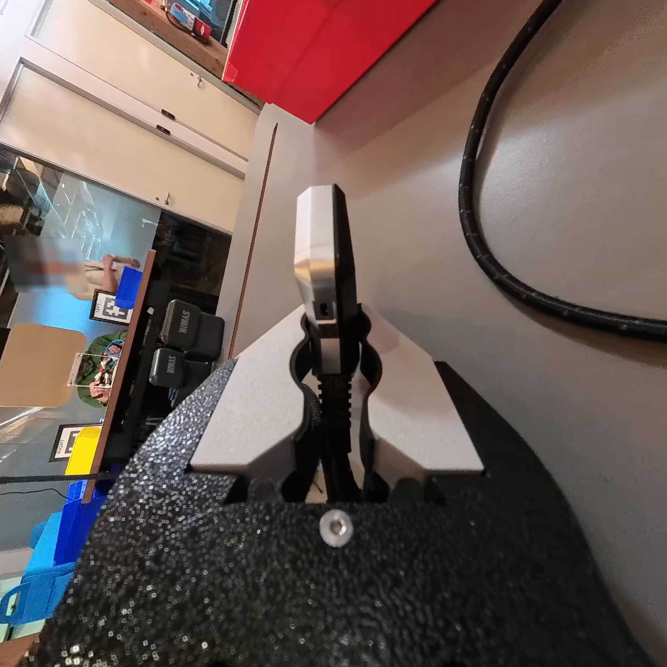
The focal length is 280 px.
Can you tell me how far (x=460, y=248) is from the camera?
0.136 meters

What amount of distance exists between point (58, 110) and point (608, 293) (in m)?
4.852

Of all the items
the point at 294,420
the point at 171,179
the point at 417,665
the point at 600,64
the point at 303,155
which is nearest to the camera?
the point at 417,665

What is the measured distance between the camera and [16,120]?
2.814 meters

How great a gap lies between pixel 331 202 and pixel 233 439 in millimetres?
75

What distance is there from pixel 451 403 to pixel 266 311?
282 millimetres

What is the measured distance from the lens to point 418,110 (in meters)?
0.185

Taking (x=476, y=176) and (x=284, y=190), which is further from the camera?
(x=284, y=190)

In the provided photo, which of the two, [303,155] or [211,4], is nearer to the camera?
[303,155]

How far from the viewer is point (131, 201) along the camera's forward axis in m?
3.350

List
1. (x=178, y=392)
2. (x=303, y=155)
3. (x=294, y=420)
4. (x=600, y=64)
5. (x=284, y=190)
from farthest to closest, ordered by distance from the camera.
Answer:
(x=178, y=392) > (x=284, y=190) > (x=303, y=155) > (x=600, y=64) > (x=294, y=420)

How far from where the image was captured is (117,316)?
2.165 metres

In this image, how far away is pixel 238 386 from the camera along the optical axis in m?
0.084

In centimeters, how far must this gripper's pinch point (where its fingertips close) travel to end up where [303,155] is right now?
28.8

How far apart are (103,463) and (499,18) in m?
1.797

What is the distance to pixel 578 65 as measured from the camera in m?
0.110

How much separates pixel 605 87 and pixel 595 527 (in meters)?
0.148

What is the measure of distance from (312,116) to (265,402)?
1.201ft

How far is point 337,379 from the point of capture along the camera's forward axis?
0.111 metres

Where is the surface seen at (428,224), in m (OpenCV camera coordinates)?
(0.053, -0.061, 0.156)

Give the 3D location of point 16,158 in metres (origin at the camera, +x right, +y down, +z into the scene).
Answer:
(-3.181, -1.752, 2.808)

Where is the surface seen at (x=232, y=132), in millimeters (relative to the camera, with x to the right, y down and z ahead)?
(-1487, -2957, 4110)

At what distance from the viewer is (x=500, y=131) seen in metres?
0.132

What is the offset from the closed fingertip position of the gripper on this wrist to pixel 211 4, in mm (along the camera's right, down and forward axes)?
(-1573, -4225, 3453)

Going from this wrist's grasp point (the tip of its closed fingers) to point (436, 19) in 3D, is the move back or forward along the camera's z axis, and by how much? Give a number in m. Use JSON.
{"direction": "forward", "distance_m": 0.037}

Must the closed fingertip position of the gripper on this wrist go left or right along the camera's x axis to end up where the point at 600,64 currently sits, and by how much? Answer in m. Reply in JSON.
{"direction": "right", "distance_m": 0.099}

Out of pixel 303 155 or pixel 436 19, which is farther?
pixel 303 155
